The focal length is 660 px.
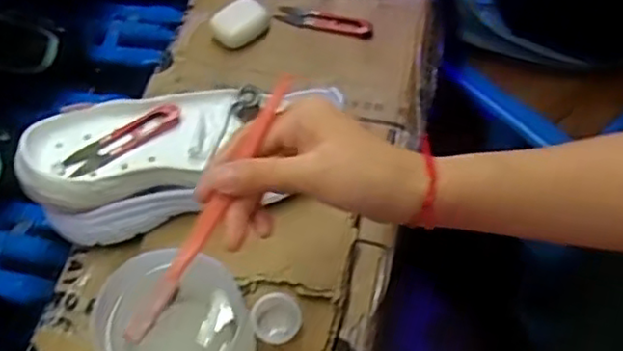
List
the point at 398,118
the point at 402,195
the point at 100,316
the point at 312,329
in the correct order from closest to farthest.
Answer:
the point at 402,195 < the point at 100,316 < the point at 312,329 < the point at 398,118

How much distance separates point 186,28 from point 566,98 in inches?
20.35

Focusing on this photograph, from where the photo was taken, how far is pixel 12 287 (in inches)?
22.30

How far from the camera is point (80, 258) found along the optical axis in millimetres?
531

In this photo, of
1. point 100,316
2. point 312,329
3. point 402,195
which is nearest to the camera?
point 402,195

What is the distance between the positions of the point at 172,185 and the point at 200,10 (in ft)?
0.860

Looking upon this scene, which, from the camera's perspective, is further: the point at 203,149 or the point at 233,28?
the point at 233,28

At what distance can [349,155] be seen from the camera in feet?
1.195

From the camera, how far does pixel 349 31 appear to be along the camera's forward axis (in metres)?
0.671

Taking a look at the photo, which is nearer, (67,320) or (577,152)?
(577,152)

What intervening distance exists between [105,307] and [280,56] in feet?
1.101

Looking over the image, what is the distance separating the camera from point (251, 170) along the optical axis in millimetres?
362

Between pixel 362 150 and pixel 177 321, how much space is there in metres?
0.194

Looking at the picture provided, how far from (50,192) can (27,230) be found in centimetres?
14.1

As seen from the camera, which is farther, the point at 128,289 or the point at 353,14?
the point at 353,14

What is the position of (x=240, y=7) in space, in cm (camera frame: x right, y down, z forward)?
(-7.2, -17.0, 66.1)

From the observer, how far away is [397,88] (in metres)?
0.627

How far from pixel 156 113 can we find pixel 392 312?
817 mm

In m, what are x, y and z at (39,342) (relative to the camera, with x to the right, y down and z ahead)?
(-0.204, 0.125, 0.495)

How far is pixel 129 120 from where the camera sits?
1.736 ft

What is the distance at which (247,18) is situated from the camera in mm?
654

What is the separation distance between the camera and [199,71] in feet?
2.117

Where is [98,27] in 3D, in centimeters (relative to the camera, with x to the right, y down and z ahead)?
(-25.3, -17.6, 77.5)
